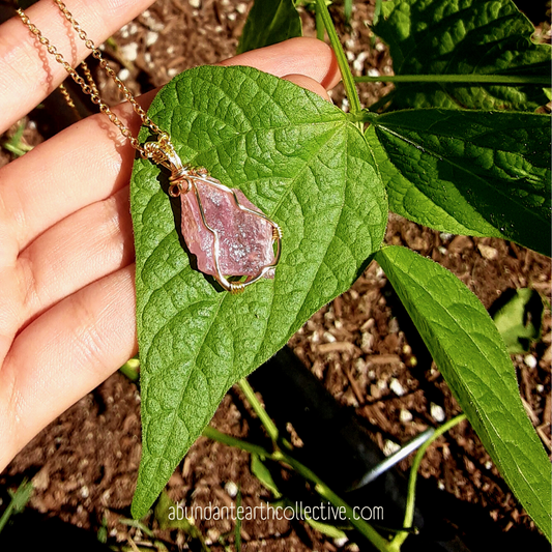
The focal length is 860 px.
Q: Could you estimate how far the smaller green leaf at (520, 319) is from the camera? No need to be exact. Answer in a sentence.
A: The depth of the smaller green leaf at (520, 319) is 26 centimeters.
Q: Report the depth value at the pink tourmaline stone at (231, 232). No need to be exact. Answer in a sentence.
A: The camera's distance to the pink tourmaline stone at (231, 232) comes out to 19 centimeters.
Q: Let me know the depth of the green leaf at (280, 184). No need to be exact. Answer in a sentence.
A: The camera is separated from the green leaf at (280, 184) by 18 centimeters.
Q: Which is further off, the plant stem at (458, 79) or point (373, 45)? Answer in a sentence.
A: Out of the plant stem at (458, 79) and point (373, 45), the one further from the camera is point (373, 45).
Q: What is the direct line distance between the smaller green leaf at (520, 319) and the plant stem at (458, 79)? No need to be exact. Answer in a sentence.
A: As the crow flies, the smaller green leaf at (520, 319) to the plant stem at (458, 79) is 9 centimeters.
